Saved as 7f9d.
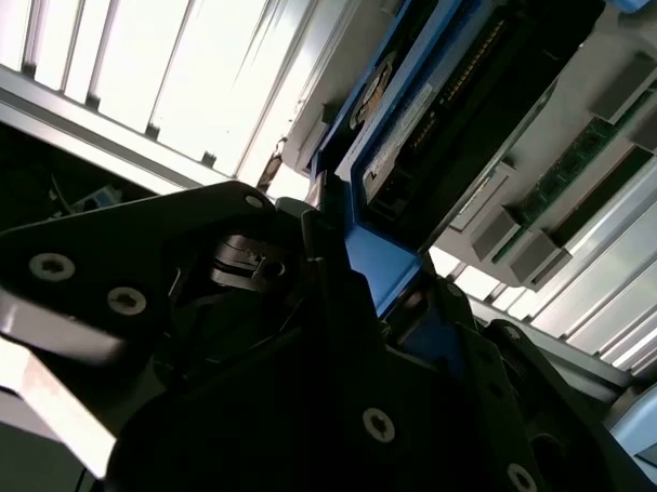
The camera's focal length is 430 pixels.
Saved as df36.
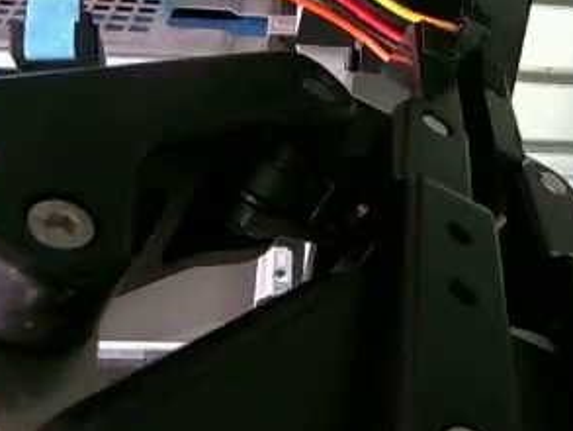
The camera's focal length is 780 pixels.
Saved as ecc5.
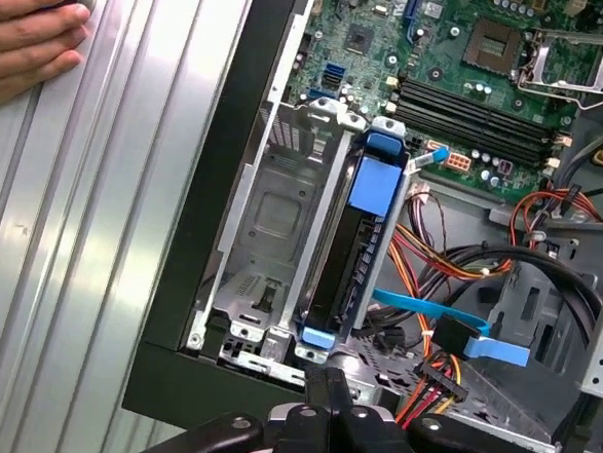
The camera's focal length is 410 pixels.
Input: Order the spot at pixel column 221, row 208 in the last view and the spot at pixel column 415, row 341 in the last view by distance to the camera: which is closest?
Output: The spot at pixel column 221, row 208 in the last view
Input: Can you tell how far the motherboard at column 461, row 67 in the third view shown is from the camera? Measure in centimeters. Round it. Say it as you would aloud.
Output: Thirty-five centimetres
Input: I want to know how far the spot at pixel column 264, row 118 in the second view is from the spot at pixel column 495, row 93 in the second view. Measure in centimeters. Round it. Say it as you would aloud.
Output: Six centimetres
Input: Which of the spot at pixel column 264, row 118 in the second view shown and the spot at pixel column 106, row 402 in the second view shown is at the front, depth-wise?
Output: The spot at pixel column 106, row 402 in the second view shown
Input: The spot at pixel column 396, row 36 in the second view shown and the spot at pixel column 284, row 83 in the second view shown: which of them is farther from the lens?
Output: The spot at pixel column 396, row 36 in the second view shown
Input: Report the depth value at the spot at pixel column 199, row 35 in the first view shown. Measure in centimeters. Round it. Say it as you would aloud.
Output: Twenty-five centimetres
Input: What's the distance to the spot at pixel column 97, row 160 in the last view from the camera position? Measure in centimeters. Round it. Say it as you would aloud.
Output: Thirty-six centimetres
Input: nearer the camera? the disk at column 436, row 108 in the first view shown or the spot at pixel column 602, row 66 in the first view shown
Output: The disk at column 436, row 108 in the first view shown
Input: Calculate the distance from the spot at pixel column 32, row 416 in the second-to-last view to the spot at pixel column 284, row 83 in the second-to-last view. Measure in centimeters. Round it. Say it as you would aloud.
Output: Six centimetres
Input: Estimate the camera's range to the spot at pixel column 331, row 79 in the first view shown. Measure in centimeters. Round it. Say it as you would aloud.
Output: Twenty-six centimetres
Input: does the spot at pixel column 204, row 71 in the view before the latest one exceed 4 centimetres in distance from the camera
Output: Yes
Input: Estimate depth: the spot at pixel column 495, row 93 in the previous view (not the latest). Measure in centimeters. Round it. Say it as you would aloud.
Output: Fifteen centimetres
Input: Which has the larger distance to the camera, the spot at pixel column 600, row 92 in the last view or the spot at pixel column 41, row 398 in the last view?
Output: The spot at pixel column 41, row 398 in the last view
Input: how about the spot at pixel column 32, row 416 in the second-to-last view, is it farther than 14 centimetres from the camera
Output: No
